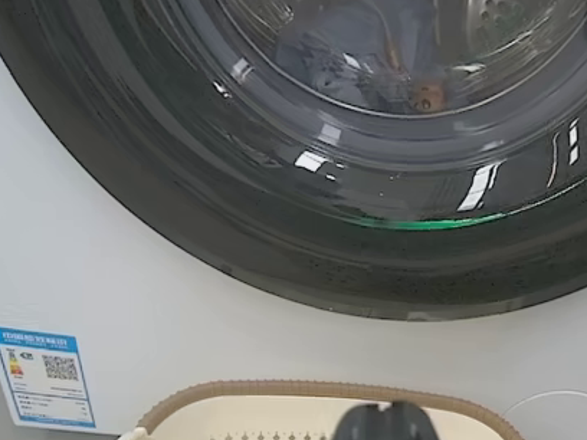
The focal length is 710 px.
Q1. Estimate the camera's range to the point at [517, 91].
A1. roughly 42.9 centimetres

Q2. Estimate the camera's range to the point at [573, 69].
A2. roughly 41.2 centimetres

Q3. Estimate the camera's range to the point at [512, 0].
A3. roughly 40.4 centimetres

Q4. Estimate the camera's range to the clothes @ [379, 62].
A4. roughly 44.0 centimetres

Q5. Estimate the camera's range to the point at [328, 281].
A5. roughly 45.5 centimetres

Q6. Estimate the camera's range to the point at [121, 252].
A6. roughly 51.0 centimetres

